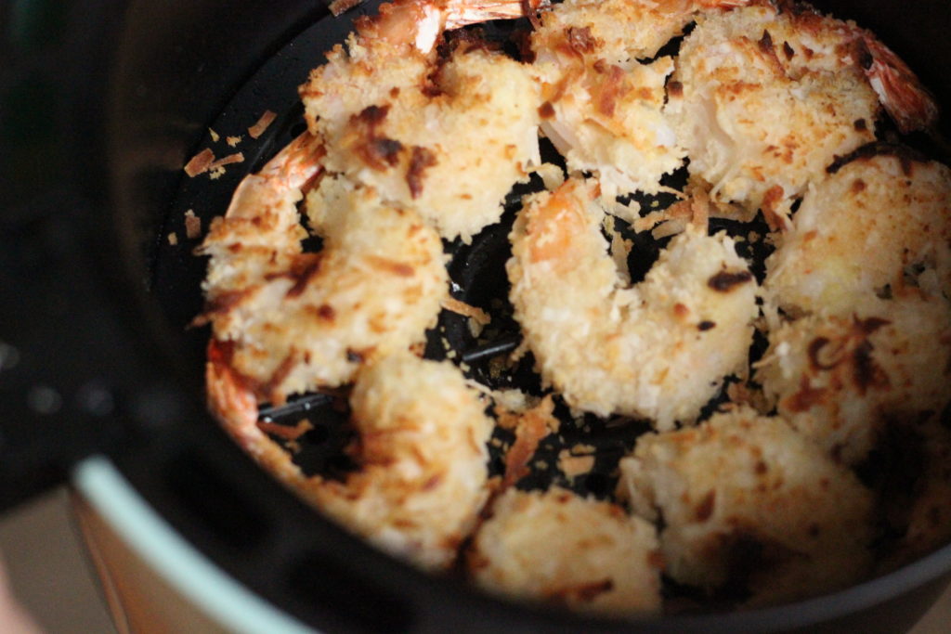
Between the spot at pixel 471,232 and the spot at pixel 413,490, which is at greater depth? The spot at pixel 471,232.
Between the spot at pixel 891,104 and the pink shrimp tail seen at 230,395, which is at greater depth? The spot at pixel 891,104.
From the camera, how far is the coconut shrimp seen at 387,454, in centimeters? No need to be exact. 28 centimeters.
